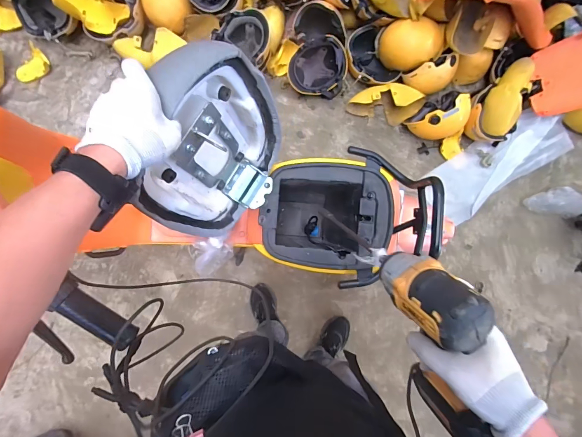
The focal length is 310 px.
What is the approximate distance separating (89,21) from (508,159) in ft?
6.347

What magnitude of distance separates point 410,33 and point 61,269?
1493 mm

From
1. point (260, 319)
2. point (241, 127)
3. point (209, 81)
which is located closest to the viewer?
point (209, 81)

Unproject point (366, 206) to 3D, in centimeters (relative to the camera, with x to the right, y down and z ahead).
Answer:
(18.3, -2.9, 76.3)

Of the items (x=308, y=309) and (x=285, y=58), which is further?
(x=285, y=58)

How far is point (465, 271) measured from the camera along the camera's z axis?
1.351m

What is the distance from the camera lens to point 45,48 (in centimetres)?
140.7

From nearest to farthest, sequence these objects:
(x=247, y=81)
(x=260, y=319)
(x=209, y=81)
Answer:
(x=209, y=81) → (x=247, y=81) → (x=260, y=319)

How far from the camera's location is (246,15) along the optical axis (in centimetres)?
125.4

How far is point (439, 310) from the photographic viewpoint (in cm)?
28.2

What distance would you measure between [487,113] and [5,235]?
1.657 meters

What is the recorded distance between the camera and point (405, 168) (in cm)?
144.5

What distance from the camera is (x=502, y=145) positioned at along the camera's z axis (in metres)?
1.479

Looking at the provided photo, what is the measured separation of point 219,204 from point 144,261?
0.834 m

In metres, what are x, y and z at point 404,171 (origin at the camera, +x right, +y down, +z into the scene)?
(0.526, -0.218, 1.450)

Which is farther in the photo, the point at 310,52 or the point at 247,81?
the point at 310,52

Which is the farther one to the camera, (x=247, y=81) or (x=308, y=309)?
(x=308, y=309)

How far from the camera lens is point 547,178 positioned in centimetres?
151.6

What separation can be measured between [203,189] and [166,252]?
0.840 metres

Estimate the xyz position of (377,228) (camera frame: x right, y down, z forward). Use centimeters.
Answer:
(20.8, 2.3, 75.2)

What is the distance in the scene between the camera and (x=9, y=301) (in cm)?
22.4

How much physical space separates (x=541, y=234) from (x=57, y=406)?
86.99 inches

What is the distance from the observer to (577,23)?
143.8 centimetres
